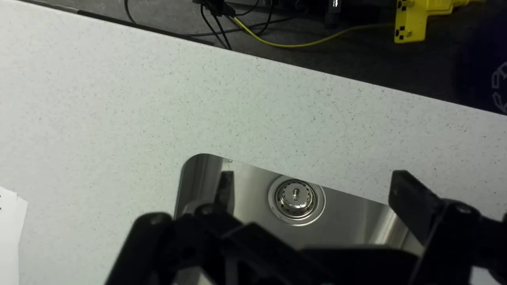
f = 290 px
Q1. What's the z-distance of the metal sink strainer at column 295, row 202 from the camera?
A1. 62 centimetres.

